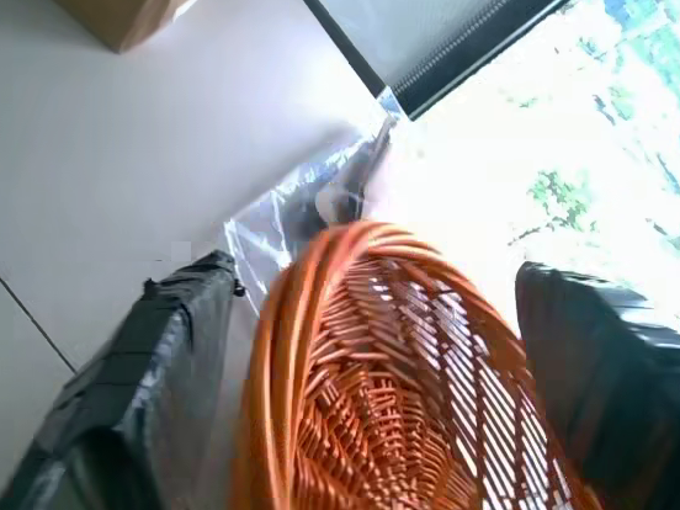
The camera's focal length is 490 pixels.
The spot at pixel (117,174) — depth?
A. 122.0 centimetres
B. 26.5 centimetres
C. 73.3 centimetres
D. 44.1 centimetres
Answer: B
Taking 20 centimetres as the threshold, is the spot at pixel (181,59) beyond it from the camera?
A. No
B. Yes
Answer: B
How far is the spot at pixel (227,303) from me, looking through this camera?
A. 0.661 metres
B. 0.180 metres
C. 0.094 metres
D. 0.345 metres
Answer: C
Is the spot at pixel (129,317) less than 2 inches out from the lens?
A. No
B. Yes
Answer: A
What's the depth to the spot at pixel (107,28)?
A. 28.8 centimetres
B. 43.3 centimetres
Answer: A
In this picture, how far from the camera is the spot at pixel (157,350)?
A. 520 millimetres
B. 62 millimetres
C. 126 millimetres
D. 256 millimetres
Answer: B
